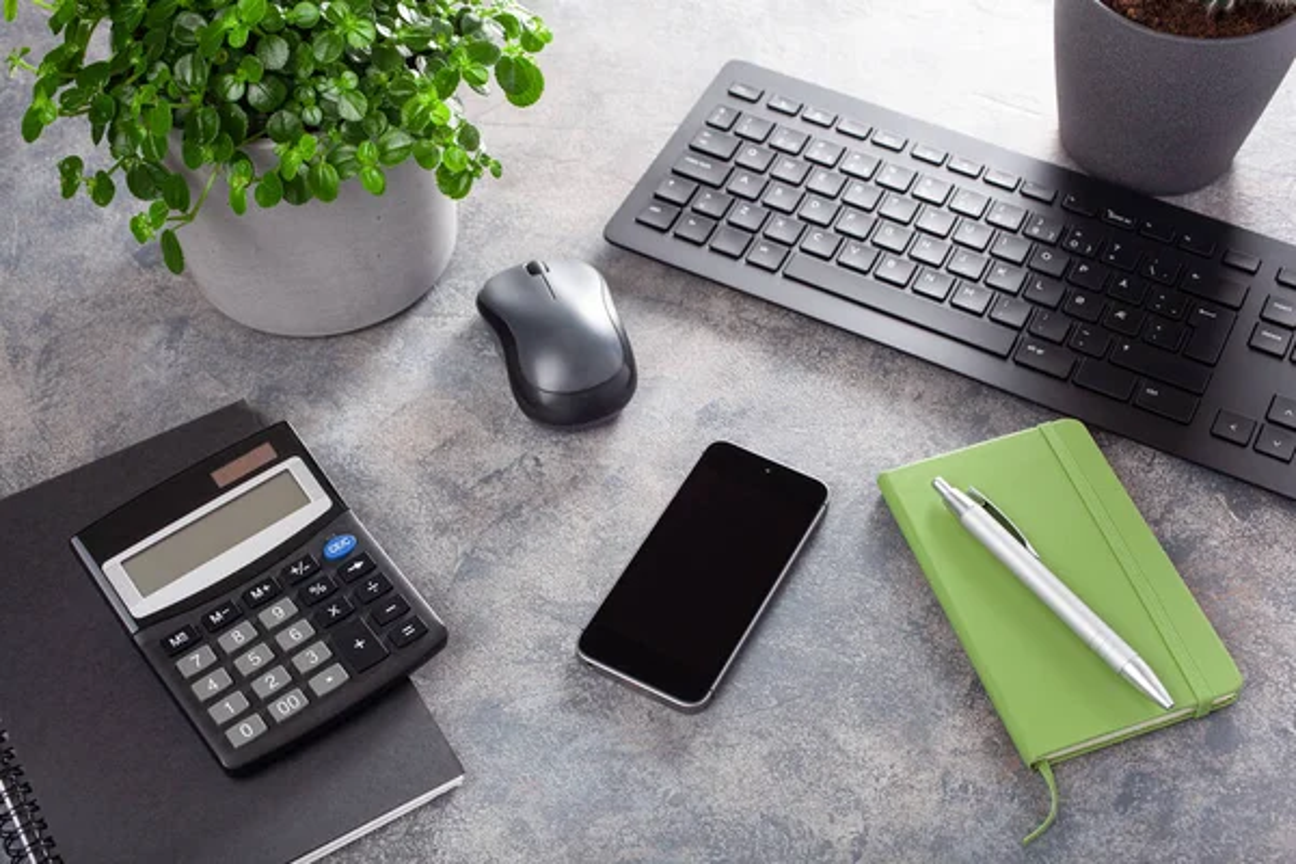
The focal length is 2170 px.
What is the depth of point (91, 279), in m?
1.052
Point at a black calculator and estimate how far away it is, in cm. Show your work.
Pixel: (258, 597)
Edges: (132, 502), (383, 687)
Size in pixels = sqrt((383 - 132)^2 + (687 - 502)^2) = 312 px
True size: about 13.1 cm
Depth = focal length * true size / size in pixels = 2170 * 13.1 / 312 = 91.1 cm
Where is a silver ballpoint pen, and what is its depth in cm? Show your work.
Pixel: (1050, 588)
Edges: (936, 478), (1171, 707)
Size in pixels = sqrt((1171 - 936)^2 + (707 - 478)^2) = 328 px
True size: about 13.8 cm
Depth = focal length * true size / size in pixels = 2170 * 13.8 / 328 = 91.3 cm
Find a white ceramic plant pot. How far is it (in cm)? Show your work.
Pixel: (320, 251)
Edges: (186, 262), (454, 243)
Size in pixels = sqrt((454 - 186)^2 + (262 - 243)^2) = 269 px
True size: about 12.0 cm
Depth = focal length * true size / size in pixels = 2170 * 12.0 / 269 = 96.8 cm
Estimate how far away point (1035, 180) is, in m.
1.049
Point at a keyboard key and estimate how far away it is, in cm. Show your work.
Pixel: (903, 305)
Edges: (789, 264), (1011, 346)
Size in pixels = sqrt((1011 - 789)^2 + (346 - 264)^2) = 237 px
True size: about 11.0 cm
Depth = focal length * true size / size in pixels = 2170 * 11.0 / 237 = 100.7 cm
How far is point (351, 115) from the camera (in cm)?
88.2
